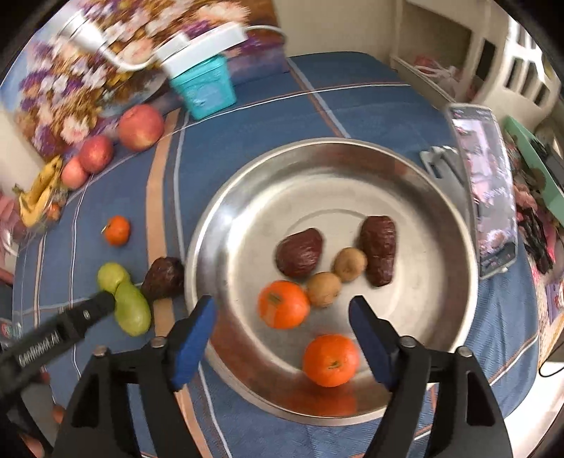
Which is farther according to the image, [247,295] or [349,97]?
[349,97]

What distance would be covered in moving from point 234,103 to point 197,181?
158 mm

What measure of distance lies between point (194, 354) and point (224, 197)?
0.136 meters

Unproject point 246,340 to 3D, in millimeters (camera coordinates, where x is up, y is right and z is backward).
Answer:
(-79, -28, -159)

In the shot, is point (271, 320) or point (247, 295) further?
point (247, 295)

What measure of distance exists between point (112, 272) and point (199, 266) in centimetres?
11.3

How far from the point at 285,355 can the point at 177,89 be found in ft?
1.129

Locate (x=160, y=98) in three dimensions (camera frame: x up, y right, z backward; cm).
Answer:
(26.1, -21.8, -28.5)

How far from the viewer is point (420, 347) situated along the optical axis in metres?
0.060

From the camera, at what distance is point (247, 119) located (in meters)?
0.256

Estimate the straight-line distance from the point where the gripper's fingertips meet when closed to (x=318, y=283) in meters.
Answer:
0.035

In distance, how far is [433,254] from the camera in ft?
0.528

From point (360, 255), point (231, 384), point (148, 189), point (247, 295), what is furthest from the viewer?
point (148, 189)

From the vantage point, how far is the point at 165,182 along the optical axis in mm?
234

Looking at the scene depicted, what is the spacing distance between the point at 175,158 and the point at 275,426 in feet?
1.049

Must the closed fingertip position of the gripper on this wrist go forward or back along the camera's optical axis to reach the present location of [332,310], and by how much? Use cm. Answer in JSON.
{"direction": "forward", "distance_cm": 3.6}

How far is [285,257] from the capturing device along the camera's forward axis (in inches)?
6.19

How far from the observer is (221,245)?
0.182 metres

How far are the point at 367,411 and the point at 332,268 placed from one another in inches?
4.51

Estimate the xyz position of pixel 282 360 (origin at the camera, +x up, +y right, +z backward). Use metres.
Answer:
(-0.094, 0.001, -0.154)

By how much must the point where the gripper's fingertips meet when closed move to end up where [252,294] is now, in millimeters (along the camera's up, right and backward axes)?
(-7, -25, -49)

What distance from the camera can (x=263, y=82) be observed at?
29.5 centimetres

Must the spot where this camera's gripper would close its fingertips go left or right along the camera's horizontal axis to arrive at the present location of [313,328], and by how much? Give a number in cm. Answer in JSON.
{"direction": "right", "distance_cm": 2.4}

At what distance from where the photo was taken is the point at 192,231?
208 mm

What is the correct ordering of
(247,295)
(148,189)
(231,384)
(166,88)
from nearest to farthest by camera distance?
(231,384) → (247,295) → (148,189) → (166,88)

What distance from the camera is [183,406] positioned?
14.8cm
